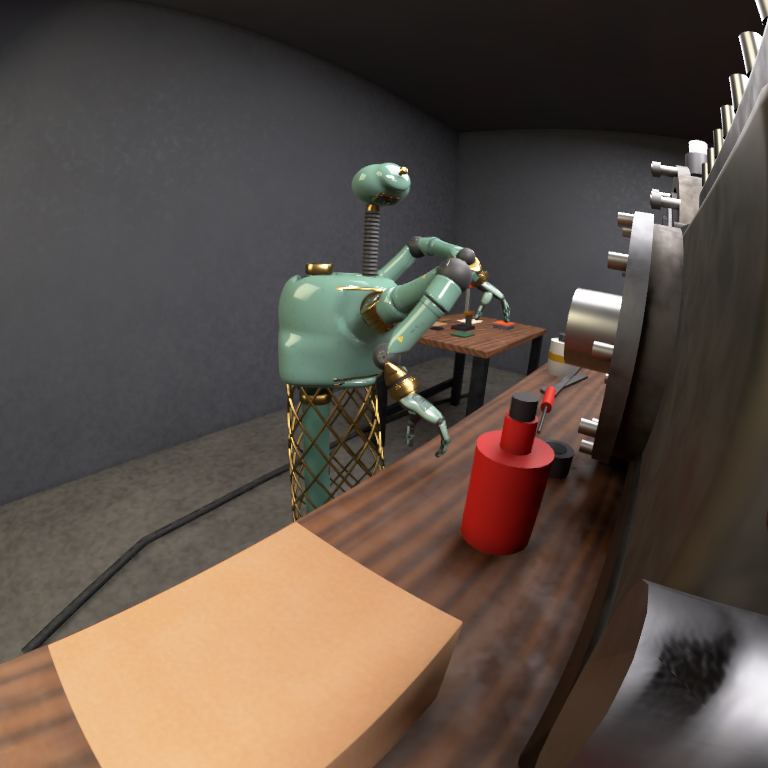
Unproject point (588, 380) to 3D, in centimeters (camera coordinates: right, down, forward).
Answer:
(85.7, -1.5, 147.2)

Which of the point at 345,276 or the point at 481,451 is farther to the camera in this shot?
the point at 345,276

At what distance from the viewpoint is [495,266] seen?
14.426 feet

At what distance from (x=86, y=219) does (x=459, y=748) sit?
8.228ft

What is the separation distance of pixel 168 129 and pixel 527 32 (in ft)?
7.977

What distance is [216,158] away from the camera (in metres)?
2.082

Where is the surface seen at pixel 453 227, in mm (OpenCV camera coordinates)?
(878, -1978, 4578)

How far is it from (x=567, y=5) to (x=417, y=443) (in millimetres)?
3113

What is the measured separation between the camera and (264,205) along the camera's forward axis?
2.493 m

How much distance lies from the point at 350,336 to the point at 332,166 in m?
2.546

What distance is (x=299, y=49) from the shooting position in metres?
2.198

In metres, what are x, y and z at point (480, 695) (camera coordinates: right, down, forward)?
(0.104, 0.336, 0.315)

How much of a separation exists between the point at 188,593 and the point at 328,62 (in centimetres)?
361.5

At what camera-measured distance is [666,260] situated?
20.04 inches

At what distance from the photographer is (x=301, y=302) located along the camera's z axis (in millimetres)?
958

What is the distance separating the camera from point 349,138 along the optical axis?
9.517 ft

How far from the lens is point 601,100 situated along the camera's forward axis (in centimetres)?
246.1

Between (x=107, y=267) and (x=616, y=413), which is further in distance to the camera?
(x=107, y=267)

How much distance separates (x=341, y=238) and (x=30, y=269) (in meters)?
2.429

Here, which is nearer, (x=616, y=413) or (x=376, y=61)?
(x=616, y=413)

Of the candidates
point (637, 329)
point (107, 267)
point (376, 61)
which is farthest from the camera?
point (376, 61)

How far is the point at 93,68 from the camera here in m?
1.215

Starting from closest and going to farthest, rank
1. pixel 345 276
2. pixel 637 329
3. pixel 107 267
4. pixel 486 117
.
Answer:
pixel 637 329, pixel 345 276, pixel 107 267, pixel 486 117
